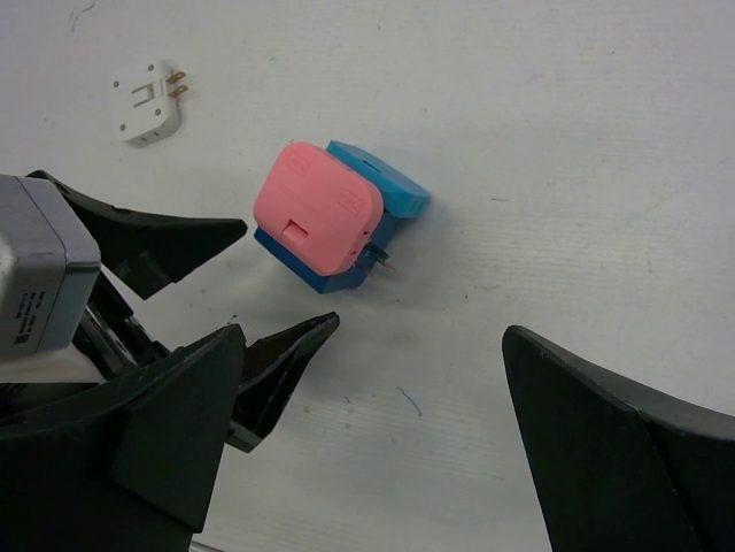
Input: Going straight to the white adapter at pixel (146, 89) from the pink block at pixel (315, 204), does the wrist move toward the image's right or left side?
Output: left
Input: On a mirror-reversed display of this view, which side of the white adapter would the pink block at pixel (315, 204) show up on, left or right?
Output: left
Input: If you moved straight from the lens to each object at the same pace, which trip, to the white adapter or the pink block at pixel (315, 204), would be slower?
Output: the white adapter
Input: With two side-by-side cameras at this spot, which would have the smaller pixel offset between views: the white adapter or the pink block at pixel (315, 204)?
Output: the white adapter
